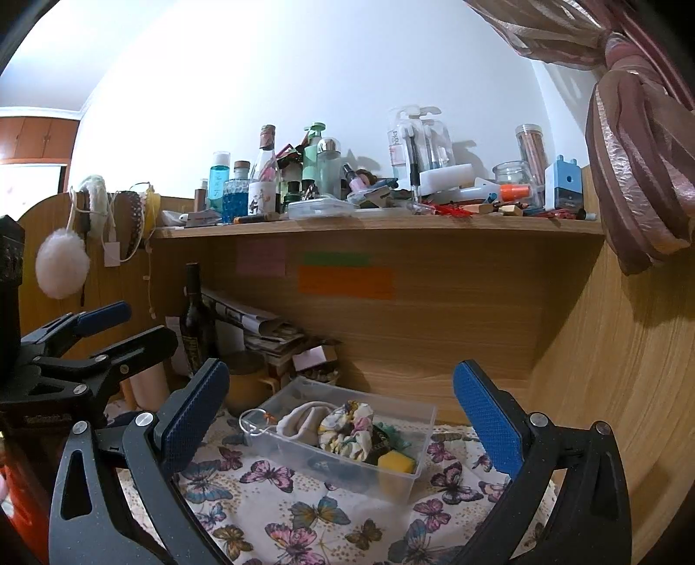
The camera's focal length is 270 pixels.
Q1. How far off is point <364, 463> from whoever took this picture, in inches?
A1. About 10.5 in.

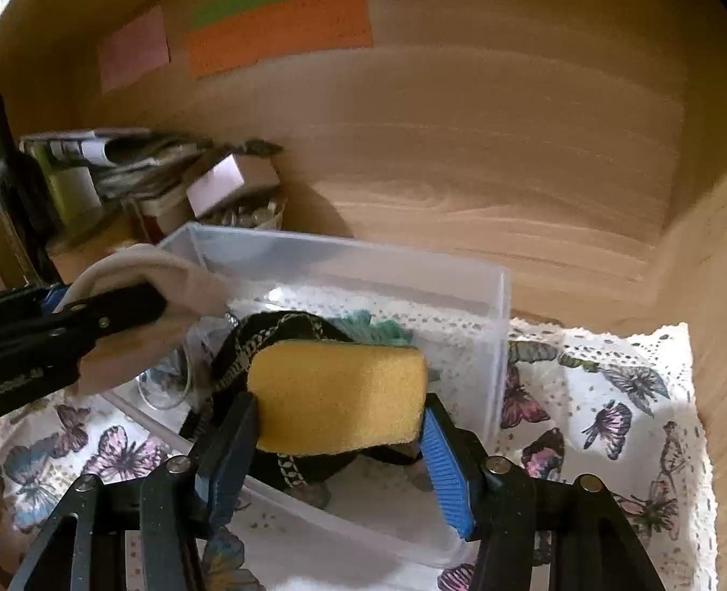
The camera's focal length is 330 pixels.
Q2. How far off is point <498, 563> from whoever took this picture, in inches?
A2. About 1.7 in.

